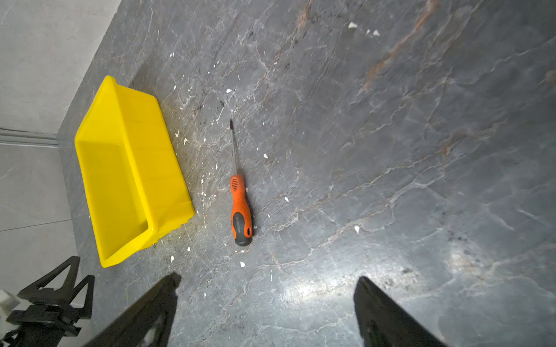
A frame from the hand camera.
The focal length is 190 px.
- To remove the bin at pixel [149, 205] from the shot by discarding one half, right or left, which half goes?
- left
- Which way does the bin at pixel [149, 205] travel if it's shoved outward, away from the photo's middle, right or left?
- left
